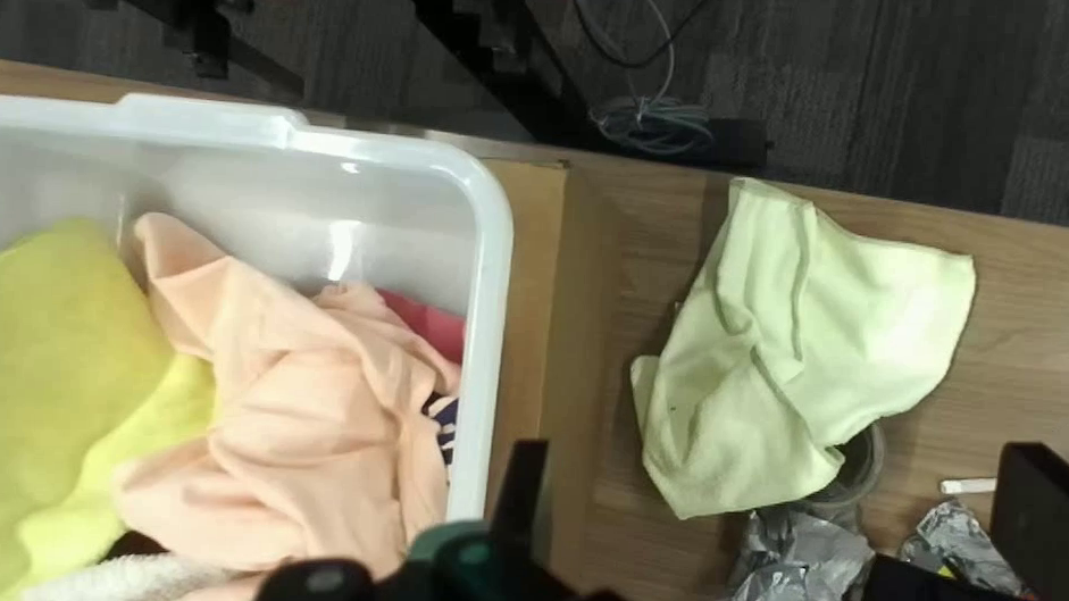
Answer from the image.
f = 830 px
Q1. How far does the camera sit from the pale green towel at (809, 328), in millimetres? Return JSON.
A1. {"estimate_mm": 670}

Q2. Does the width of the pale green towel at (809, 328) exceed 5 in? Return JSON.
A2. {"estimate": true}

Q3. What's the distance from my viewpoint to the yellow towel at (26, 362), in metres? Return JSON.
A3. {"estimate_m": 0.387}

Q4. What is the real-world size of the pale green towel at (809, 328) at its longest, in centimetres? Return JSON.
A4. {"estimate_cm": 25.1}

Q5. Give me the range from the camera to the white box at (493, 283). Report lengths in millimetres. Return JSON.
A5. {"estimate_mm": 337}

